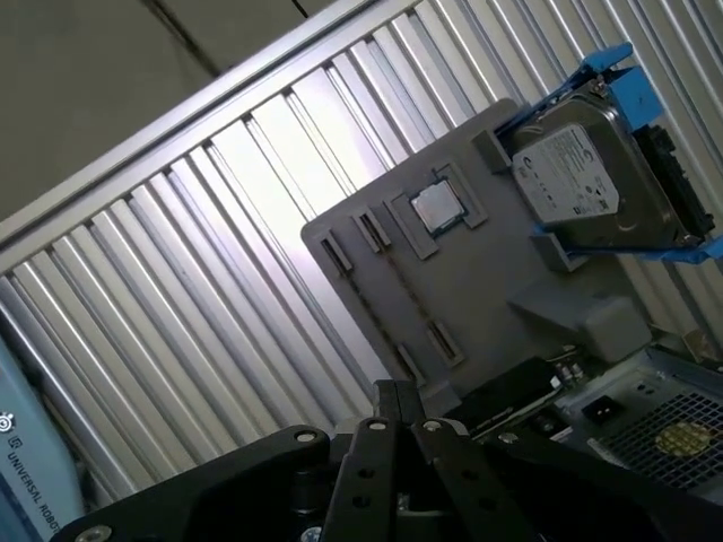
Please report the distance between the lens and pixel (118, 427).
0.381 meters
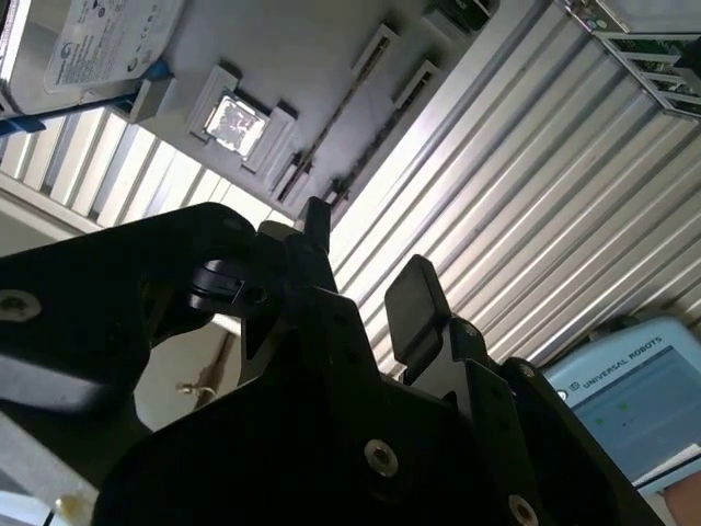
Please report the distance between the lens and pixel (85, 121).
0.327 meters
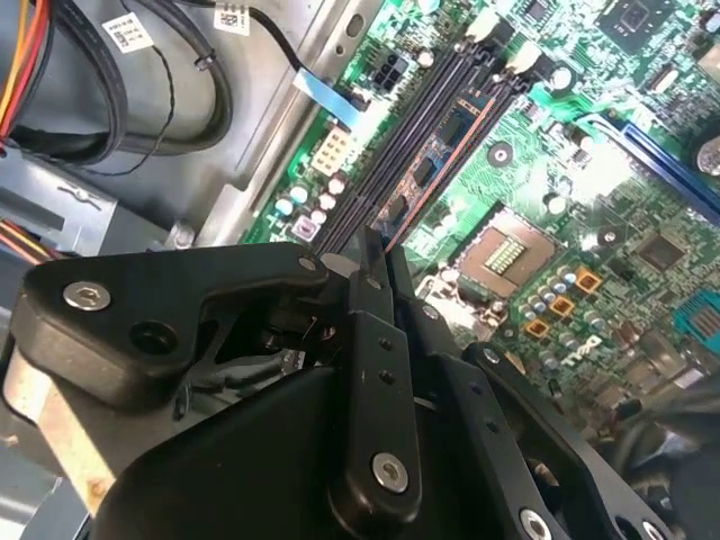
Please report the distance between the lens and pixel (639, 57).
0.184 meters
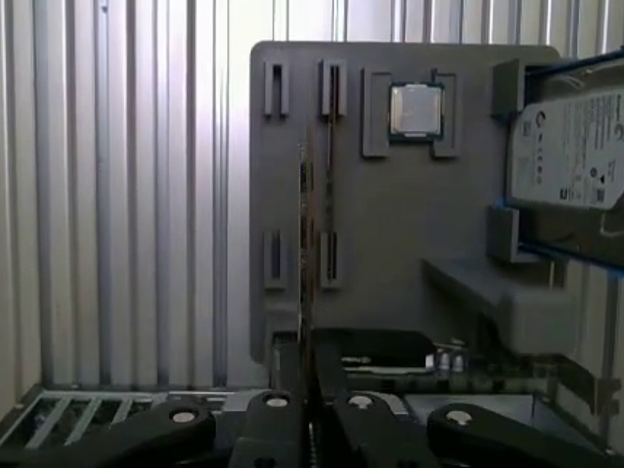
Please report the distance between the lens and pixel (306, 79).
0.371 meters
